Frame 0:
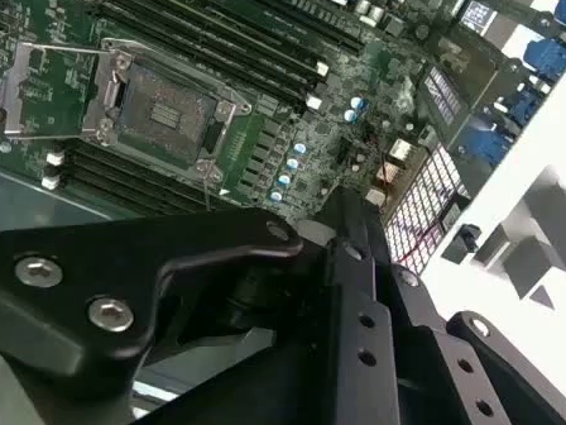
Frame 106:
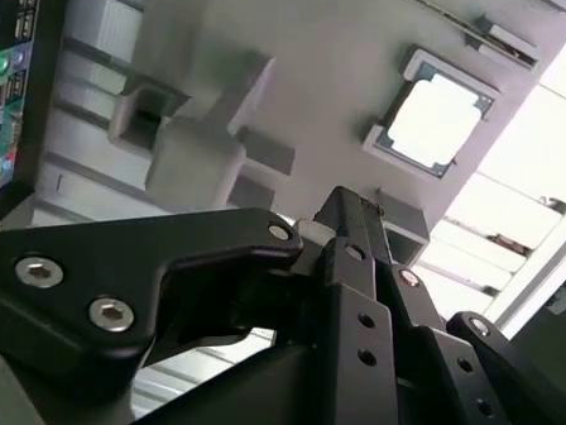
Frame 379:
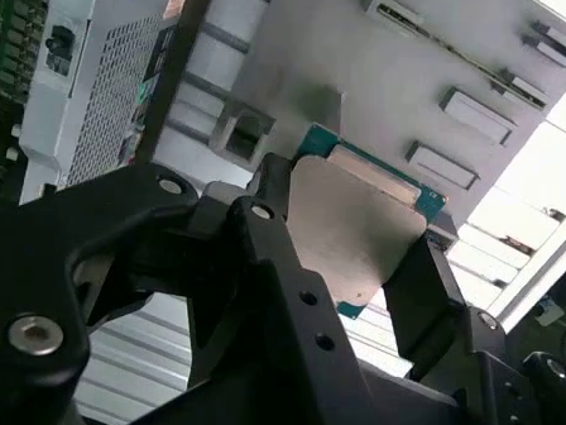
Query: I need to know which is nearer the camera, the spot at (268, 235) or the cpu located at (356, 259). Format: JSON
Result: {"answer": "spot at (268, 235)"}
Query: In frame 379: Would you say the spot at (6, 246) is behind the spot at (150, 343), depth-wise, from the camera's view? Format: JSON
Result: {"answer": false}
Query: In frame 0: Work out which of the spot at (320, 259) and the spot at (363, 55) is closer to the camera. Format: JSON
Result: {"answer": "spot at (320, 259)"}
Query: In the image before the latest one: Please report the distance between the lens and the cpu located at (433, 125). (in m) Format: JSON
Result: {"answer_m": 0.288}
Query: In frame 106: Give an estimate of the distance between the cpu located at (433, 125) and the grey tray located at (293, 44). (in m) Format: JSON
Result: {"answer_m": 0.093}
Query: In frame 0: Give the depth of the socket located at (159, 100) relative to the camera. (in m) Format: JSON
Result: {"answer_m": 0.347}
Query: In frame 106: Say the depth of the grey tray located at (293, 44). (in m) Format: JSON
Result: {"answer_m": 0.290}
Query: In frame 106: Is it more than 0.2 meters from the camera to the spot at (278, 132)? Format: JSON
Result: {"answer": true}
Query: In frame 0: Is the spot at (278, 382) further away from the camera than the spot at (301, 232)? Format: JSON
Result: {"answer": false}
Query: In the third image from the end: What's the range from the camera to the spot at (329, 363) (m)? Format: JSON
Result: {"answer_m": 0.076}
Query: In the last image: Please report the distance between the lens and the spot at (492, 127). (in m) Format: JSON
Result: {"answer_m": 0.365}
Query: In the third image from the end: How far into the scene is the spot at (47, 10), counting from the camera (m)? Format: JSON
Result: {"answer_m": 0.328}
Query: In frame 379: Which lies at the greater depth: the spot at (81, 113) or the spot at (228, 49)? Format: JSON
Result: {"answer": "spot at (228, 49)"}
